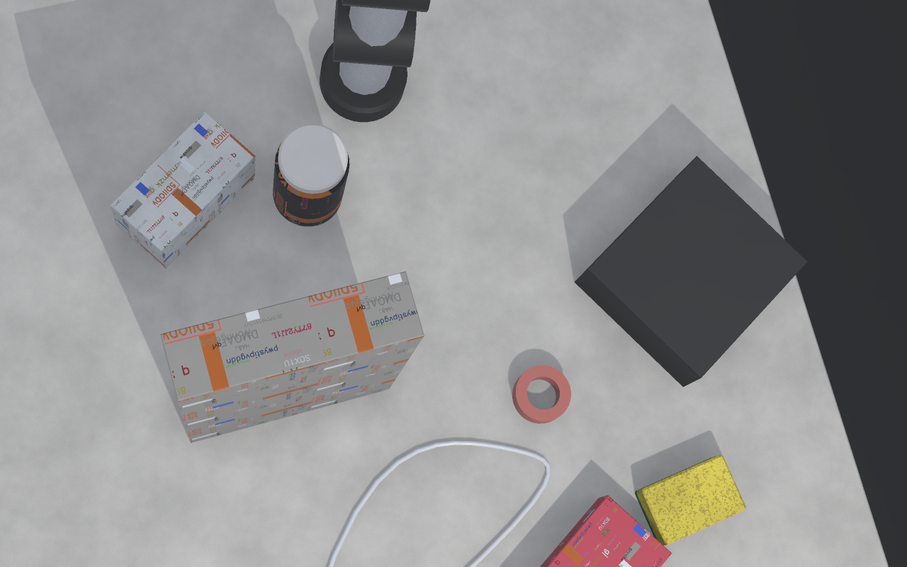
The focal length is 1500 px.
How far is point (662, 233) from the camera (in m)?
1.434
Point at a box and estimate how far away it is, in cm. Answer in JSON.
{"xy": [293, 356], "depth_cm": 113.2}
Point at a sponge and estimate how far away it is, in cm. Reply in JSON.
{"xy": [690, 500], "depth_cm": 141.6}
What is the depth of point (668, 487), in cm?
141.6
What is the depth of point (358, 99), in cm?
145.0
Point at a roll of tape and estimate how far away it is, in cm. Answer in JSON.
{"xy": [559, 389], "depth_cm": 143.2}
